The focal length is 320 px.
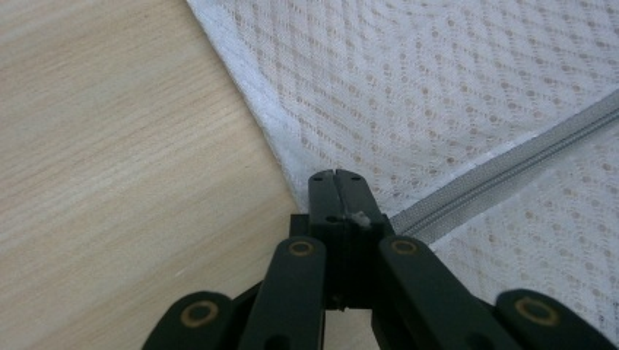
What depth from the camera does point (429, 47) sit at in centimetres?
13.0

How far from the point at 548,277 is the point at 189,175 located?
0.486 feet

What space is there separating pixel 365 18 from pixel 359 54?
0.015m

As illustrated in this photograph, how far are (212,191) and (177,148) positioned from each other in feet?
0.064

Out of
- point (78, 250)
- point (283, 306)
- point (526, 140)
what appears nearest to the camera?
point (283, 306)

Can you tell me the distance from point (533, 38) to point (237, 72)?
0.131m

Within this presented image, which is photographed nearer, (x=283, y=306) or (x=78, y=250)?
(x=283, y=306)

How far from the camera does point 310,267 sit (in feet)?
0.202

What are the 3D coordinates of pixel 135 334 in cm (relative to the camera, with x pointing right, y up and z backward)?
(-5.7, -5.2, -10.3)

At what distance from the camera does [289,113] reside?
11.7 centimetres

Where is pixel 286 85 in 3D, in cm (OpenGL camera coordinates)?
(-0.8, 3.3, -11.7)

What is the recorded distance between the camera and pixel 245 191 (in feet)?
0.370

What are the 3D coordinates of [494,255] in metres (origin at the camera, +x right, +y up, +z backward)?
(0.074, -0.033, -0.127)

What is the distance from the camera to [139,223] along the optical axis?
0.347ft

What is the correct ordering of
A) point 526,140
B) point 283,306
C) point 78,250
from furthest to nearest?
1. point 526,140
2. point 78,250
3. point 283,306

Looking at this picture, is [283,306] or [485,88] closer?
[283,306]

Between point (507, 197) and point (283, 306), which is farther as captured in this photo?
point (507, 197)

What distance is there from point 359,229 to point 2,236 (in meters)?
0.111

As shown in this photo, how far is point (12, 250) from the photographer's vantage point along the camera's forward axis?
9.9 centimetres

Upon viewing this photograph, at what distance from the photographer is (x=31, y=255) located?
3.92 inches

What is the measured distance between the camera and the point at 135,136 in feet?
0.354

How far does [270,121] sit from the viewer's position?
0.114 meters

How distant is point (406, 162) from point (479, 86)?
0.160 ft
